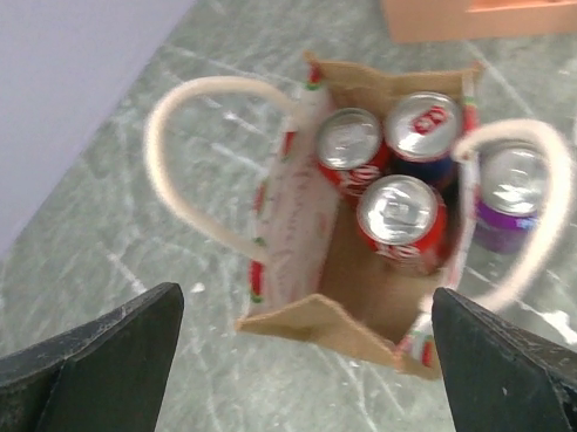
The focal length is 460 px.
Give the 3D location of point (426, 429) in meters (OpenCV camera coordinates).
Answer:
(0.121, 0.187, 0.387)

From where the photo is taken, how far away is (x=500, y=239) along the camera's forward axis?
353 millimetres

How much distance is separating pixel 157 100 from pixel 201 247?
0.711 ft

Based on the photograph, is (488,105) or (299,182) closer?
(299,182)

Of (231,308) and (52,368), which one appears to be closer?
(52,368)

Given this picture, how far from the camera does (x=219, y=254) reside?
50.9cm

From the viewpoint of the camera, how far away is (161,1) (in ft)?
1.999

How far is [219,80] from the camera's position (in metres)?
0.289

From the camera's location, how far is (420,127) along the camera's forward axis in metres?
0.327

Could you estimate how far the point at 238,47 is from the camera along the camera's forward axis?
1.924 feet

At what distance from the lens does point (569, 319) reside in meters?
0.373

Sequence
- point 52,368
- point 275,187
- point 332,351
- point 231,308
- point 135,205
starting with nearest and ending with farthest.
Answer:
point 52,368
point 275,187
point 332,351
point 231,308
point 135,205

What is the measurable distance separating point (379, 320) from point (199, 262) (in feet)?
0.690

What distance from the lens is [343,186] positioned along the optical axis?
0.381 meters

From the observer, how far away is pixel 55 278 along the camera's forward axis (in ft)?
1.911

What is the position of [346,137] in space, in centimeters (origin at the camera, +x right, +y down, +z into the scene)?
(4.6, -6.2, 36.7)

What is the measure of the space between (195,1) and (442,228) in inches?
19.15

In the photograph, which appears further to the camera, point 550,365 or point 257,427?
point 257,427

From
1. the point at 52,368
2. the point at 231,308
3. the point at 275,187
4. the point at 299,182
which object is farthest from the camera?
the point at 231,308

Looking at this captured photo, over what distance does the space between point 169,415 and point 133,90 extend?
41.3 cm

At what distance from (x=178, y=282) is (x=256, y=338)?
0.378ft

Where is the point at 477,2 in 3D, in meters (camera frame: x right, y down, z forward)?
(0.194, -0.219, 0.469)

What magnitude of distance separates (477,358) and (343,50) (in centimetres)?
48.1
